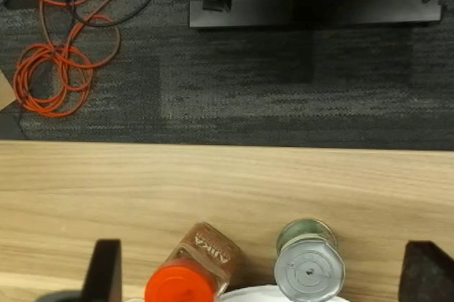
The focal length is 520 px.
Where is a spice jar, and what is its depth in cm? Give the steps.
Location: (186, 285)
Edges: (165, 260), (216, 300)
Size in pixels = √((216 - 165)² + (300 - 260)²) = 65 px
True size ≈ 3.9 cm
Depth = focal length × true size / size in pixels = 520 × 3.9 / 65 = 31.2 cm
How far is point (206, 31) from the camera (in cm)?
143.2
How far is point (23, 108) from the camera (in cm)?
160.2
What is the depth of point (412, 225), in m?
0.383
